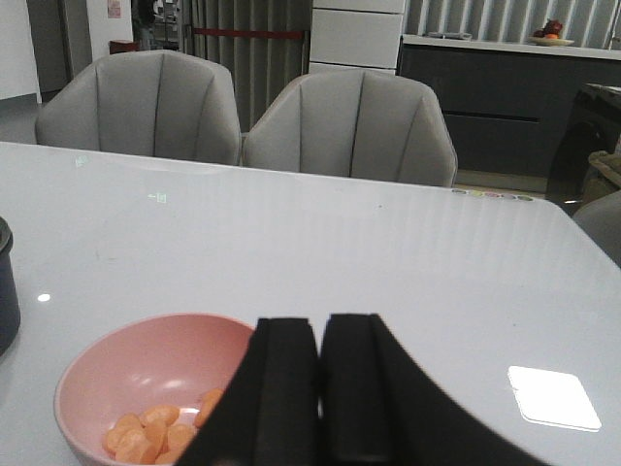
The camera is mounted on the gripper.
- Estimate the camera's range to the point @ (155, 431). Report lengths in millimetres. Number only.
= 312
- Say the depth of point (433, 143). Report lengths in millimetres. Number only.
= 1043
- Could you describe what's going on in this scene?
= A white table stands in a room with grey upholstered chairs along its far side. A pink bowl holding some orange pieces sits near the front, partly hidden by the dark gripper. Behind the chairs there are cabinets and a dark counter.
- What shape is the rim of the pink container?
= The rim is round.
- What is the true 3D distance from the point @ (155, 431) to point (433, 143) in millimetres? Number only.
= 875
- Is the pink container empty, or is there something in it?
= It has some orange pieces in it.
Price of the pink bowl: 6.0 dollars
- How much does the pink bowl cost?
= 6.0 dollars
